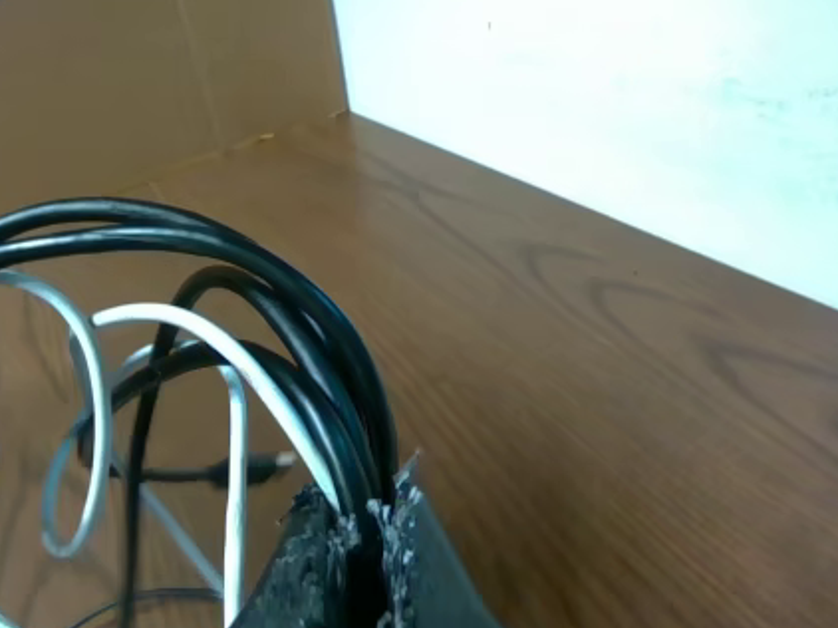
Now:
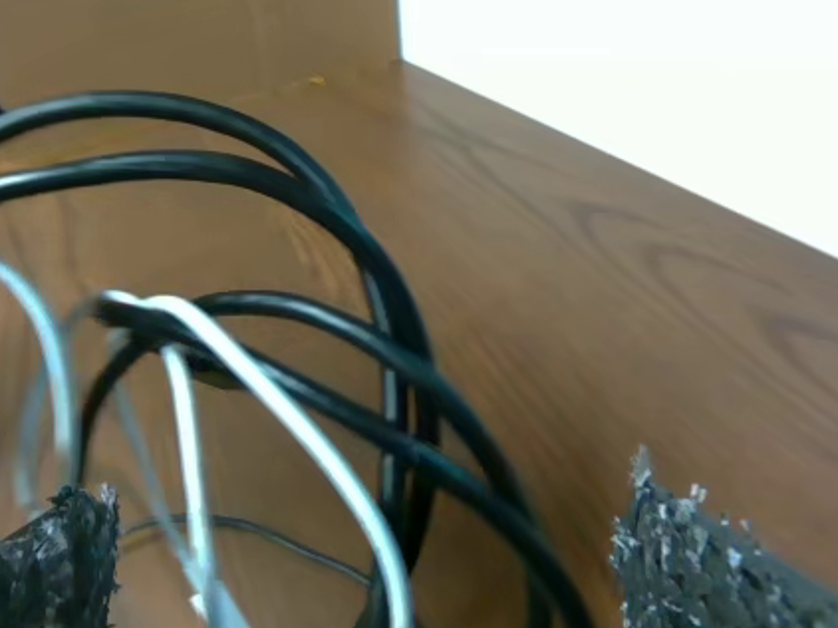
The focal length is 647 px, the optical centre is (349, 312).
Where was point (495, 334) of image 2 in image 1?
[452, 380]
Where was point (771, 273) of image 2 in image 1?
[708, 300]
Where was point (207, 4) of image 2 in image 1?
[153, 72]
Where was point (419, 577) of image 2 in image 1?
out of view
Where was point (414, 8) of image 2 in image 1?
[355, 63]
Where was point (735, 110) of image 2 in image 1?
[660, 148]
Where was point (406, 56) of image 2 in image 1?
[352, 108]
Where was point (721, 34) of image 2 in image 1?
[640, 79]
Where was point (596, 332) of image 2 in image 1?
[549, 371]
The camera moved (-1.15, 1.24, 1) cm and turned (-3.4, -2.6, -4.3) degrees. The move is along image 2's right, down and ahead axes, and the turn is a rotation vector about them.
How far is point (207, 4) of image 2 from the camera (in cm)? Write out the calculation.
Match in image 1: (153, 72)
Lens distortion: small
Corrected for the turn = (153, 72) rotated by (3.4, 2.6, 4.3) degrees = (200, 17)
Disparity in y = 17 − 4 = 13 px
Pixels from centre = 17 − 312 = -295 px
Depth = (focal length × move down − pixels from centre × move ahead) ÷ disparity = (647 × 1.24 − (-295) × 1) ÷ 13 = (802.28 − (-295)) ÷ 13 = 1097.28 ÷ 13 = 84.4 cm
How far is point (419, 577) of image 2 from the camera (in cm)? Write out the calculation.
Match in image 1: out of view, so can't triangulate
Depth ≈ 33.6 cm
